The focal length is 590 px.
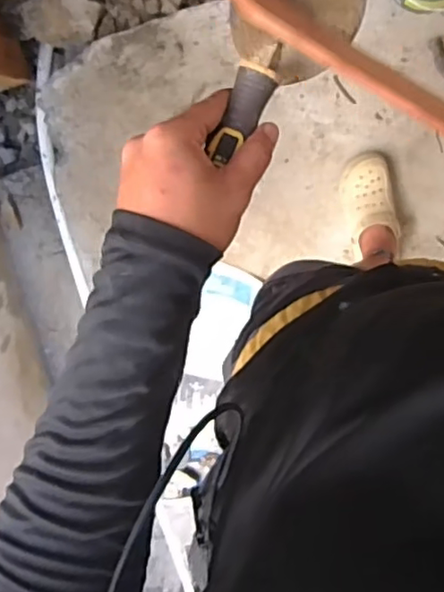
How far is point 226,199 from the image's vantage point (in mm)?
354

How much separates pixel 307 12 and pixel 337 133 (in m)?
0.900

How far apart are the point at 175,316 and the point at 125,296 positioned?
0.106 feet

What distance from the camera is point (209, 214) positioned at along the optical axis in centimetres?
34.5

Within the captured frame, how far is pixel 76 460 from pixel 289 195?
1.110 meters

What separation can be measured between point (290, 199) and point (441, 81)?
0.447 meters

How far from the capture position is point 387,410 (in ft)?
0.970

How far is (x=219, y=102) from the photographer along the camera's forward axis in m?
0.379

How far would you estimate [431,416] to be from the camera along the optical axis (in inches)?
11.09

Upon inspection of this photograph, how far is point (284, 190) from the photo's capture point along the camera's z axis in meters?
1.400

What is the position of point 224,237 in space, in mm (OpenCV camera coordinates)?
(3, -36, 357)

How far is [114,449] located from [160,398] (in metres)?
0.037

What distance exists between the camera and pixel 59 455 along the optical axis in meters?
0.365

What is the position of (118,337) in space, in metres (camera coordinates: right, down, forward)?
(-0.053, 0.019, 0.345)

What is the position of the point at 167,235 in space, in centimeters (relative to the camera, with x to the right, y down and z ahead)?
(-2.9, -3.6, 34.2)

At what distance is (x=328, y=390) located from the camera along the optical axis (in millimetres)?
340

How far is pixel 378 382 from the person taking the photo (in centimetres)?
31.6

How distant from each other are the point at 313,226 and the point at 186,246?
3.506ft
